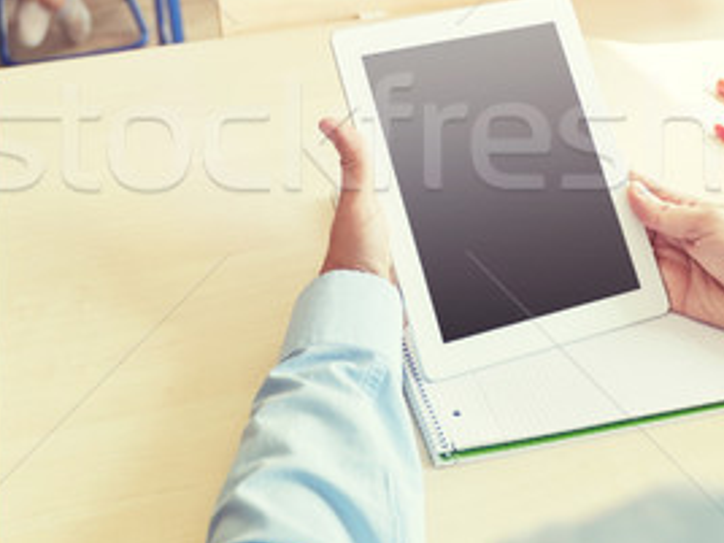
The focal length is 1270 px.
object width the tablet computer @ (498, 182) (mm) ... 155
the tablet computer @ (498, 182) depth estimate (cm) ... 83
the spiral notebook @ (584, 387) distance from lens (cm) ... 76
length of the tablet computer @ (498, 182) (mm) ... 229
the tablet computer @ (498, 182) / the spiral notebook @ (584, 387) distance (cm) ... 15
